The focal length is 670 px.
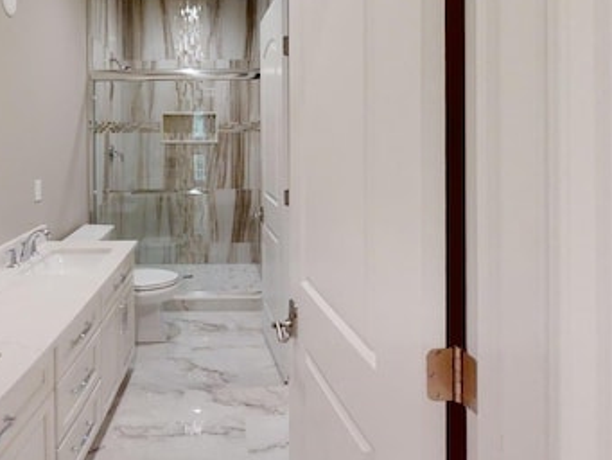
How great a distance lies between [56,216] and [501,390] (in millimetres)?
3461

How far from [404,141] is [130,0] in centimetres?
569

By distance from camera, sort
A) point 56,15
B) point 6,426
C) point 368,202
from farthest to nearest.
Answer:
point 56,15, point 6,426, point 368,202

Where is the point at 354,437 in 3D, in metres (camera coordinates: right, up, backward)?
(0.08, -0.36, -1.20)

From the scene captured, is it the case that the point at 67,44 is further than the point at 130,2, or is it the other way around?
the point at 130,2

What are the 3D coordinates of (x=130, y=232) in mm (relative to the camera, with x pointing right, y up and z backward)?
(-1430, -21, -5350)

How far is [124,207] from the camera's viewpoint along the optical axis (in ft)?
17.5

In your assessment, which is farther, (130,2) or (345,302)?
(130,2)

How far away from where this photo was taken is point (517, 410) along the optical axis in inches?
30.7

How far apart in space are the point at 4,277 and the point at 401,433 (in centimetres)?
215

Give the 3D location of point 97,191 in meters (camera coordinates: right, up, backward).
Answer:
(-1.60, 0.30, -5.02)

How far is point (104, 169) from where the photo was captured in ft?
16.9

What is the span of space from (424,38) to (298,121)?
2.58ft

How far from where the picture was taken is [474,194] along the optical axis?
86 cm

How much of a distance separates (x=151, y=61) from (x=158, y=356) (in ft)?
10.1

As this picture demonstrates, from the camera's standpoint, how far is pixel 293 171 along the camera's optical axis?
174 centimetres

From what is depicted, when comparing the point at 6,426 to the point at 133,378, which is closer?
the point at 6,426

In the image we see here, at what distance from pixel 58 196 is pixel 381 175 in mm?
3252

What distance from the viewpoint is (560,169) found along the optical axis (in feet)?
2.30

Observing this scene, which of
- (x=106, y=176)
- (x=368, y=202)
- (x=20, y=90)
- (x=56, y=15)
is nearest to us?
(x=368, y=202)

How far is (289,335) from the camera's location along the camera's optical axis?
1.68 metres

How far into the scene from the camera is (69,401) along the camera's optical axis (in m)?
2.08

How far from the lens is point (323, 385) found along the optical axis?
4.63 feet
